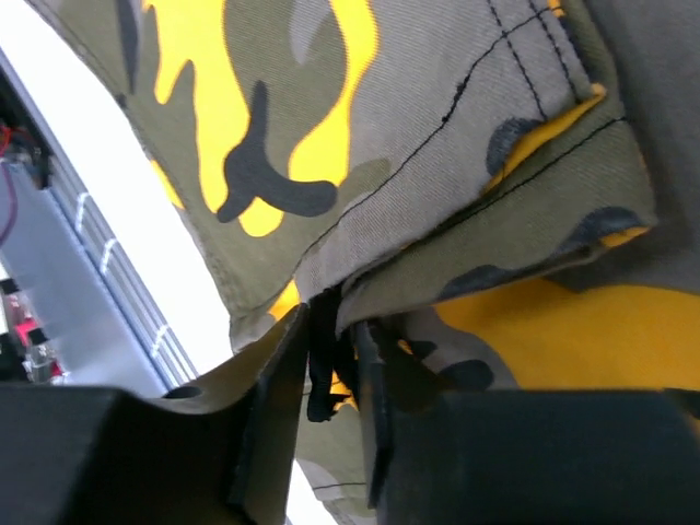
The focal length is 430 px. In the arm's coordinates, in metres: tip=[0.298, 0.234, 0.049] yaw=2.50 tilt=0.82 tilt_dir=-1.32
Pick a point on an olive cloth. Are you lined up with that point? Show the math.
Olive cloth: at (361, 296)
Spot straight below the gripper: (332, 316)
Error right in the image ≈ 0.015 m
Error up in the image ≈ 0.014 m
Image right, in the arm's axes = (cos(yaw), sin(yaw)) = (cos(2.50), sin(2.50)) = (-0.801, 0.598)
Image up, in the arm's axes = (-sin(yaw), cos(yaw)) = (-0.598, -0.801)
Move = error right * image right + error up * image up = 0.015 * (-0.801, 0.598) + 0.014 * (-0.598, -0.801) = (-0.020, -0.002) m
New position = tip + move = (0.298, 0.234) + (-0.020, -0.002) = (0.278, 0.232) m
Length of the move = sqrt((-0.020)^2 + (-0.002)^2) = 0.02010 m
Lined up (within 0.02 m)? 0.02010 >= 0.02, so no
